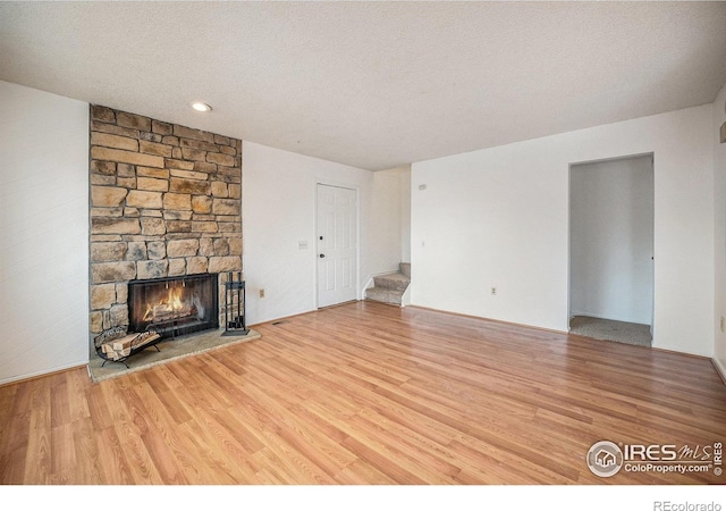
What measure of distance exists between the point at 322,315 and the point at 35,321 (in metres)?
3.13

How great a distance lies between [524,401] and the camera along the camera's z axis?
2238mm

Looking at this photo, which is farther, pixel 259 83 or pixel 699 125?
pixel 699 125

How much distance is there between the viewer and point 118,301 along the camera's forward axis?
10.1 feet

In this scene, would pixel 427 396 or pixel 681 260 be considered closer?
pixel 427 396

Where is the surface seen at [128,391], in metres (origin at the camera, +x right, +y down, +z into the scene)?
(-1.91, 1.10, 2.43)

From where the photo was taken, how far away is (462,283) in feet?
15.6

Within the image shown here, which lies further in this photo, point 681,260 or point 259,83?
point 681,260

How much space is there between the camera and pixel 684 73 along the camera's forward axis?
238 centimetres

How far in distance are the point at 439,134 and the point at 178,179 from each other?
127 inches

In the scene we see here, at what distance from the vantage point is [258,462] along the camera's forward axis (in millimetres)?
1627

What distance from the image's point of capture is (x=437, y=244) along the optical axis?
16.5 feet

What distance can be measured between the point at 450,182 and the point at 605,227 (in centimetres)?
232

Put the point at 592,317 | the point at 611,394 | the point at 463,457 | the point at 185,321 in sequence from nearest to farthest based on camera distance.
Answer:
1. the point at 463,457
2. the point at 611,394
3. the point at 185,321
4. the point at 592,317

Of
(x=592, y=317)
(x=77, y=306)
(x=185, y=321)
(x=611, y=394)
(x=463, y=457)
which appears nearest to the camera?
(x=463, y=457)

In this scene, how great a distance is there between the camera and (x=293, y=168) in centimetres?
464

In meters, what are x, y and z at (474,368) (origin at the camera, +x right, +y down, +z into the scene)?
(1.06, 1.07, 2.82)

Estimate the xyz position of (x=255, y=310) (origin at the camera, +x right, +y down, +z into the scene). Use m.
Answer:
(-1.53, 0.78, 4.25)

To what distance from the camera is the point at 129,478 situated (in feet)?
4.99

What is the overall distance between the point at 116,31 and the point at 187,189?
186 cm

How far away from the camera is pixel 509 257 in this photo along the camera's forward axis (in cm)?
427

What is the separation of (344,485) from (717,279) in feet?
12.7

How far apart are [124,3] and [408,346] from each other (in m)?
3.51
